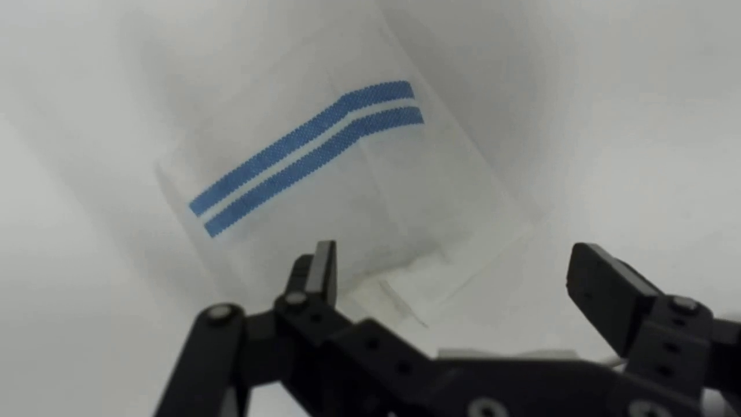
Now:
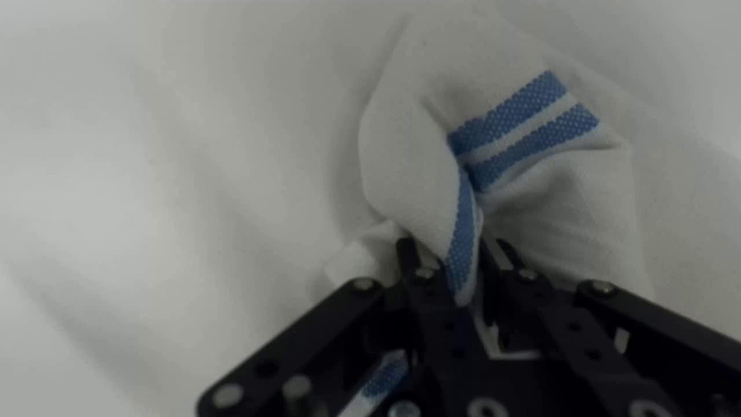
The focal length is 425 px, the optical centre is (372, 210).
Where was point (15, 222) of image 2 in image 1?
[58, 136]
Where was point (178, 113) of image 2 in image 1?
[182, 83]
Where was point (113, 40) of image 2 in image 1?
[142, 28]
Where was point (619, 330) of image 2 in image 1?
on the gripper
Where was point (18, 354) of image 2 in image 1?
[52, 222]
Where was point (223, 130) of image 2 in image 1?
[212, 99]
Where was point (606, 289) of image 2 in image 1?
on the gripper
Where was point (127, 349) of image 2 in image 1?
[130, 228]
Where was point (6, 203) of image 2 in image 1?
[52, 123]
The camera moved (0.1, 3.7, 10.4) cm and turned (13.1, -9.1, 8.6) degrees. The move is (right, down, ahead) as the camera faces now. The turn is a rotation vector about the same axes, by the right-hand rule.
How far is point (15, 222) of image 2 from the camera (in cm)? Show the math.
Same point in image 1: (58, 136)
Lens distortion: small
Corrected for the turn = (58, 136) rotated by (-13.1, 9.1, -8.6) degrees = (153, 274)
Parallax in x = 153 − 15 = 138 px
Pixels from centre = 153 − 372 = -219 px
Depth = (focal length × move right − pixels from centre × move ahead) ÷ parallax = (425 × 0.1 − (-219) × 10.4) ÷ 138 = (42.5 − (-2277.6)) ÷ 138 = 2320.1 ÷ 138 = 16.8 cm
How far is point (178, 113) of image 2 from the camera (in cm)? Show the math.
Same point in image 1: (182, 83)
Lens distortion: small
Corrected for the turn = (182, 83) rotated by (-13.1, 9.1, -8.6) degrees = (255, 210)
Parallax in y = 210 − 113 = 97 px
Pixels from centre = 210 − 210 = 0 px
Depth = (focal length × move down − pixels from centre × move ahead) ÷ parallax = (425 × 3.7 − 0 × 10.4) ÷ 97 = (1572.5 − 0) ÷ 97 = 1572.5 ÷ 97 = 16.2 cm
